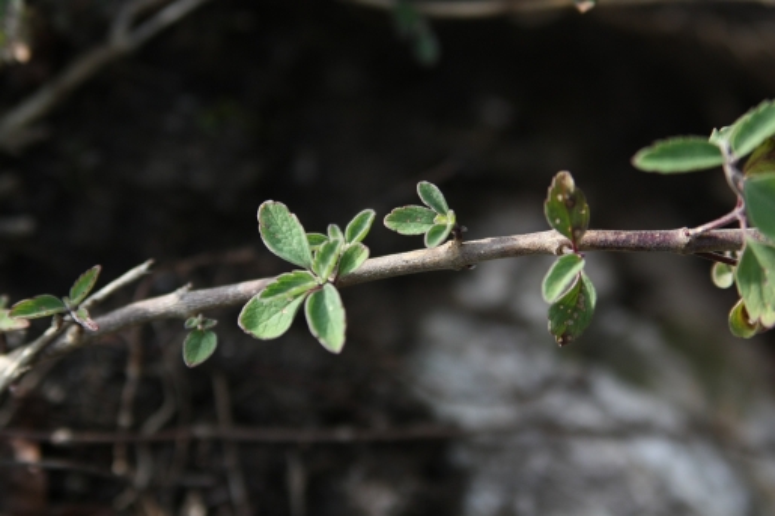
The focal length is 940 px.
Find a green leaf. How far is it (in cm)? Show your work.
Pixel: (679, 155)
Edge pixels: (632, 158), (720, 152)
Size in the image = √((720 − 632)² + (158 − 152)²) = 88 px
Actual size ≈ 1.7 cm
Distance = focal length × actual size / size in the image = 940 × 1.7 / 88 = 18.2 cm
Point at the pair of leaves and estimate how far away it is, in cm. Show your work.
Pixel: (62, 304)
Edge pixels: (9, 316), (94, 286)
Size in the image = √((94 − 9)² + (316 − 286)²) = 90 px
Actual size ≈ 2.0 cm
Distance = focal length × actual size / size in the image = 940 × 2.0 / 90 = 20.9 cm
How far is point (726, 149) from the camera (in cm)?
18.1
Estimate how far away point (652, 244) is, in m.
0.20
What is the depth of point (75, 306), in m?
0.21
